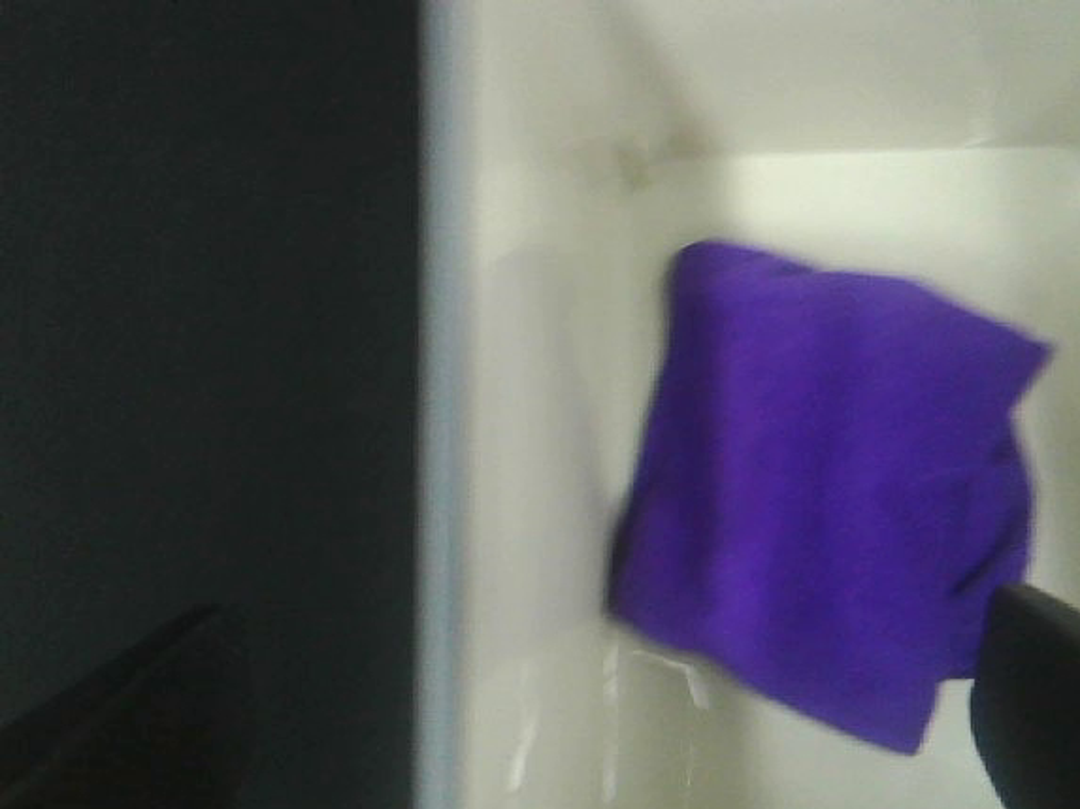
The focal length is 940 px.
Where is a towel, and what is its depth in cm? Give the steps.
Position in the image: (830, 568)
Endpoints: (638, 460), (1029, 543)
Apparent span = sqrt((1029 - 638)**2 + (543 - 460)**2) = 400 px
Real span ~ 14.9 cm
Depth = focal length * real span / apparent span = 940 * 14.9 / 400 = 35.0 cm
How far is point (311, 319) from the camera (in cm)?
42.9
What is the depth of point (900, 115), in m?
0.383
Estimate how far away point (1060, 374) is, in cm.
37.7
